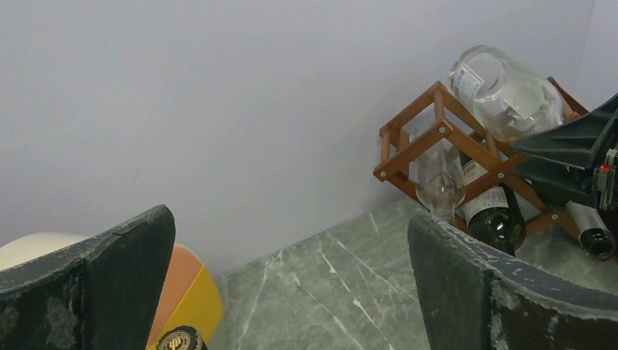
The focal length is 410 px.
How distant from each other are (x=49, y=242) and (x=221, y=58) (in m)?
0.29

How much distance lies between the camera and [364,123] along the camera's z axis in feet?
2.19

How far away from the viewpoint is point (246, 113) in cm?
57.5

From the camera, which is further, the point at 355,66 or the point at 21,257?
the point at 355,66

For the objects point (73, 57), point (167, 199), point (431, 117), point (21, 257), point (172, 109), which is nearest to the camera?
point (21, 257)

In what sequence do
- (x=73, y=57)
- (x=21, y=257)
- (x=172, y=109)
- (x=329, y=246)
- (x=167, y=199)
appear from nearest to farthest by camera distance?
(x=21, y=257) → (x=73, y=57) → (x=172, y=109) → (x=167, y=199) → (x=329, y=246)

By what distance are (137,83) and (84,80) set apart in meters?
0.06

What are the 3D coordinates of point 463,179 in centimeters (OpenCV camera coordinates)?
(21.5, 0.6, 56.5)

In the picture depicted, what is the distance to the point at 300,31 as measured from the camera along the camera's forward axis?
1.814ft

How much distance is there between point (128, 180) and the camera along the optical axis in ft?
1.79

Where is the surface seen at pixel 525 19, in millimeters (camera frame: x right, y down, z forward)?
(386, -278, 712)

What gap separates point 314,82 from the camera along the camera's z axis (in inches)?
23.50

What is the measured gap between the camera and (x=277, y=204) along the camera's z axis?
66.5 cm

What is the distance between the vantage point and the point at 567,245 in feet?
2.02

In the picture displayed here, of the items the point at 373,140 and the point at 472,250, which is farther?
the point at 373,140

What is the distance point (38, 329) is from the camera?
74mm

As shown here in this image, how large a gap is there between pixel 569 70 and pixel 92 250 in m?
0.96

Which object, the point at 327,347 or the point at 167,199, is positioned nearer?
the point at 327,347

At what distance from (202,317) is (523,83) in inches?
19.04

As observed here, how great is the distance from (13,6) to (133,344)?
45.5 cm

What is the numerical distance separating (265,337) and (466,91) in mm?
441

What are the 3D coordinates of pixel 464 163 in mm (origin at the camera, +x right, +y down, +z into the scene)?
(232, -17, 602)

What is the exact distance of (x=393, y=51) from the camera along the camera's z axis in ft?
2.06
